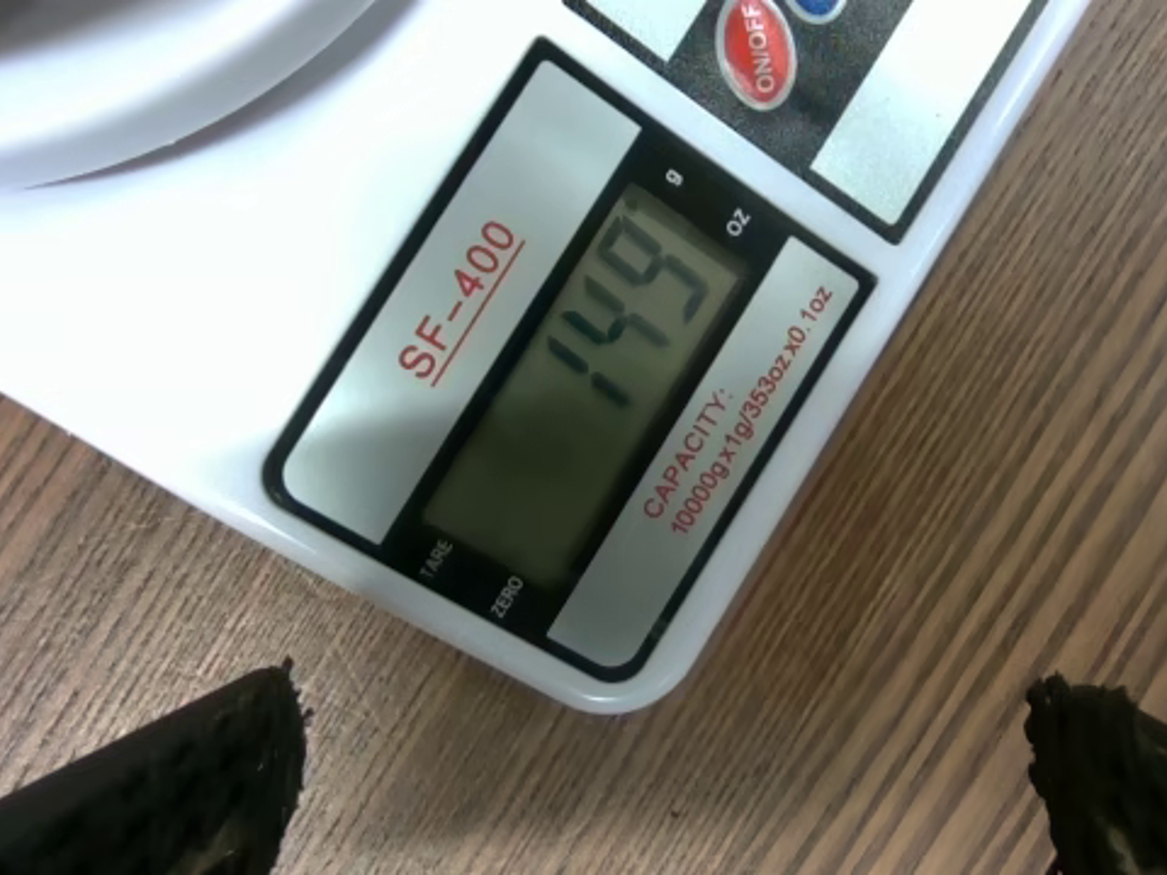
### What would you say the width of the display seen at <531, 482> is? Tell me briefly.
The physical width of the display seen at <531, 482> comes out to 1.9 centimetres.

